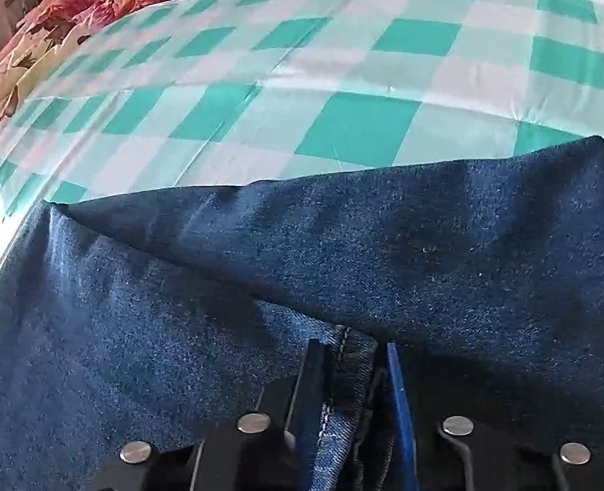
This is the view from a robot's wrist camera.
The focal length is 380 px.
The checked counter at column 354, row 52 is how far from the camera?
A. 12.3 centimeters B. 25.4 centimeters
B
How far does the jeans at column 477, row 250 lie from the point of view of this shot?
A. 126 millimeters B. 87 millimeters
A
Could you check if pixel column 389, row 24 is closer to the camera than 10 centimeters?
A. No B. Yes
A
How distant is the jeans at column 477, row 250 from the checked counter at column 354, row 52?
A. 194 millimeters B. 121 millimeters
A
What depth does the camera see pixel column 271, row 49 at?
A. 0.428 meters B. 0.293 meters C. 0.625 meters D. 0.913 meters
B
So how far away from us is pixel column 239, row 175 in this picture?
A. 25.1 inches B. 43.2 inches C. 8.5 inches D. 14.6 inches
C
